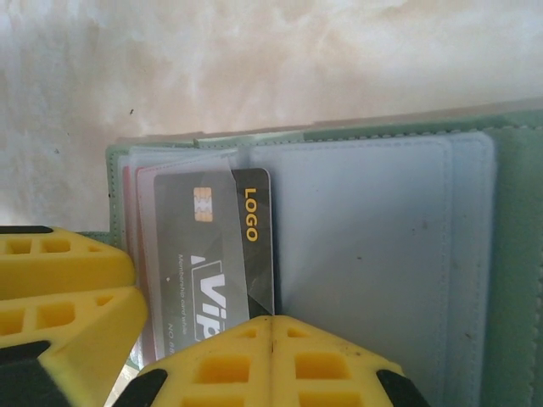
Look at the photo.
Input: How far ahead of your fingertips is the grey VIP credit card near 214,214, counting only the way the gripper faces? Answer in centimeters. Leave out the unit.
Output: 2.5
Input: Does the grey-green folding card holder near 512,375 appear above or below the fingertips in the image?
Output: below
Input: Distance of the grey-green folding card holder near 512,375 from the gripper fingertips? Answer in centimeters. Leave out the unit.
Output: 5.5
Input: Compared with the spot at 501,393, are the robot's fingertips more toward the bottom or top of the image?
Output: top
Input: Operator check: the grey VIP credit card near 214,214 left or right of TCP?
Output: left
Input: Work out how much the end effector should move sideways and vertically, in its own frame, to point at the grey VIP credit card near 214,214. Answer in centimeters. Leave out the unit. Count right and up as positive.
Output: -1.9, 2.5
